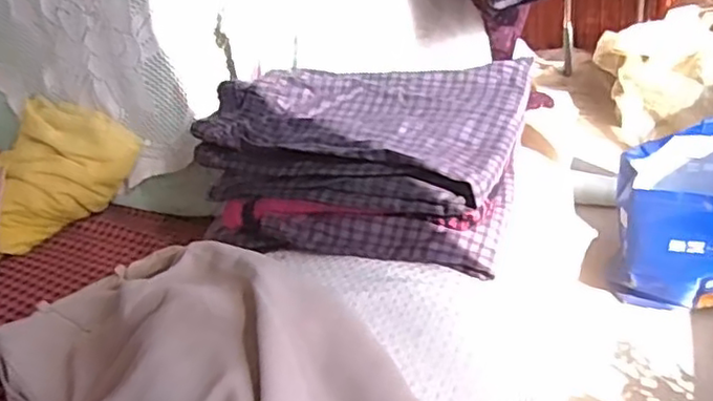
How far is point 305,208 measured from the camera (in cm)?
63.2

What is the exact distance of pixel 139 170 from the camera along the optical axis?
1017 millimetres

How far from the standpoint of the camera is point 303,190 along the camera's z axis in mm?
634

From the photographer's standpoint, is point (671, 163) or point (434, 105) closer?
point (434, 105)

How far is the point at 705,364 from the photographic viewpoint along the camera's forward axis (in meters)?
1.20

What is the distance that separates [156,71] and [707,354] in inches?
41.93

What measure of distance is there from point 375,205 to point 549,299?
0.87m

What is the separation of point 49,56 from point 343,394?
30.93 inches

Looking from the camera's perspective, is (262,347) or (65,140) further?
(65,140)

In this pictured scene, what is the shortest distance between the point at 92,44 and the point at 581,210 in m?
1.17

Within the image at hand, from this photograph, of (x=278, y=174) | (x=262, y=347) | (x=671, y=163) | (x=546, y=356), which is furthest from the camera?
(x=671, y=163)

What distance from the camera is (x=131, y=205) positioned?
1044mm

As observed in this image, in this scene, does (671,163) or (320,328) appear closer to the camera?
(320,328)

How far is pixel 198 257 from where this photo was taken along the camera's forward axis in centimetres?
65.0

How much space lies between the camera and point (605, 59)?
2.10m

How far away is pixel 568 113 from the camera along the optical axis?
219.5 cm

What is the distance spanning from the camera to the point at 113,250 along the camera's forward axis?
96.0cm

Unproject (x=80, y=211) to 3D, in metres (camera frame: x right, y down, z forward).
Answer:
(-0.397, 0.016, 0.998)

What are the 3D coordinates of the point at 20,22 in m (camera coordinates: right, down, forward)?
(-0.491, -0.261, 1.015)

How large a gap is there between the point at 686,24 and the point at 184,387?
1984mm

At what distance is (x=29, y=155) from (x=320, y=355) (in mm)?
687

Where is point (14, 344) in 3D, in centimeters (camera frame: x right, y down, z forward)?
(-34.7, 14.6, 71.1)

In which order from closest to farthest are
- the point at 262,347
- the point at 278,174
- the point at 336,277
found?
the point at 262,347 < the point at 336,277 < the point at 278,174
